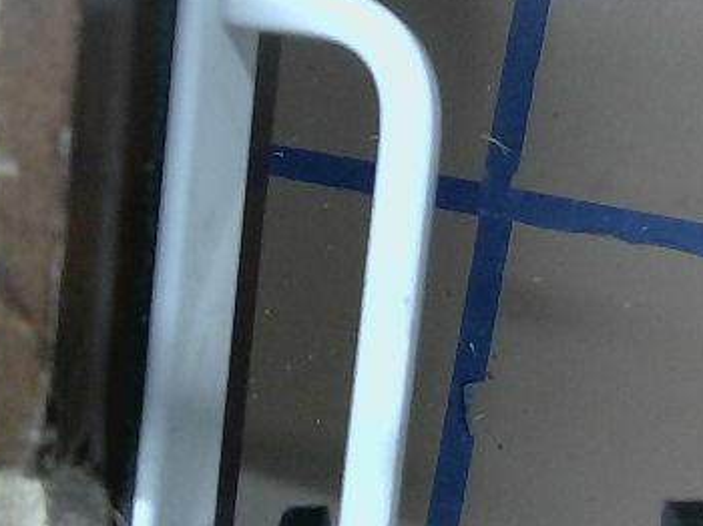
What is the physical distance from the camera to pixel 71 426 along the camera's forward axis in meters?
0.135

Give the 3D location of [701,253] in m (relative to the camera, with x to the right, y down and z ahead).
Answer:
(0.099, -0.002, 0.256)

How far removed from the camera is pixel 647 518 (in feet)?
0.889

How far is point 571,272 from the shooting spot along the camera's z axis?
0.881 ft

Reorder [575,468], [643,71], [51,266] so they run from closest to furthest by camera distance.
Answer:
[51,266], [643,71], [575,468]

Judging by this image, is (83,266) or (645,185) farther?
(645,185)

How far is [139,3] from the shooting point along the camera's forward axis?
0.133 metres

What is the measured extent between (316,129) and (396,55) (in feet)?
0.496

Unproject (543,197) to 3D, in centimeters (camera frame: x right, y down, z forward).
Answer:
(5.6, -1.9, 26.8)

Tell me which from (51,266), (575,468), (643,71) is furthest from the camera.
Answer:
(575,468)

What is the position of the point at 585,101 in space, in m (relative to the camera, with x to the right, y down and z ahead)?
(0.067, -0.047, 0.261)

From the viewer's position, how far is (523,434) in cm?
27.9

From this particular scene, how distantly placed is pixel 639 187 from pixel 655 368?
0.173 feet

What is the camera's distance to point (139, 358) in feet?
0.479

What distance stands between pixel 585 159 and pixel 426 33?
0.060 m

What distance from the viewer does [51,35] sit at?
0.407 ft

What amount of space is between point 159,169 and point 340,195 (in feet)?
0.479

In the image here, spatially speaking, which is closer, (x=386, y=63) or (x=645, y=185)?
(x=386, y=63)

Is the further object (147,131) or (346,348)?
(346,348)

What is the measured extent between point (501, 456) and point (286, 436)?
6.9cm

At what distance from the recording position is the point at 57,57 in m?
0.124

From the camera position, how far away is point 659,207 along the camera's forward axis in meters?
0.258

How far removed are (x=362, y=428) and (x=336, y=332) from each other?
150mm
